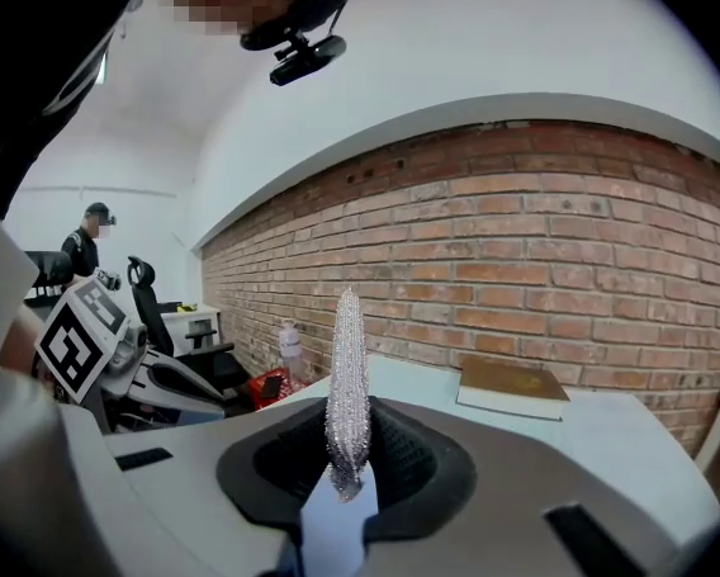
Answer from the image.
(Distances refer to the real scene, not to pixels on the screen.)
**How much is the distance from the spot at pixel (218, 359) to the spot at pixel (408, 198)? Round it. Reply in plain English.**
About 153 cm.

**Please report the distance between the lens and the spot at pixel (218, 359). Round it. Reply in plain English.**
Approximately 114 cm.

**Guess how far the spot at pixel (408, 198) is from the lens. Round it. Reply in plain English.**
It's about 56 cm away.

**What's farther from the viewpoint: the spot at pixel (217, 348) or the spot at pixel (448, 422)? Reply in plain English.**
I think the spot at pixel (217, 348).

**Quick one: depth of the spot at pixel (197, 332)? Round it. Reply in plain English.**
Depth: 113 cm.

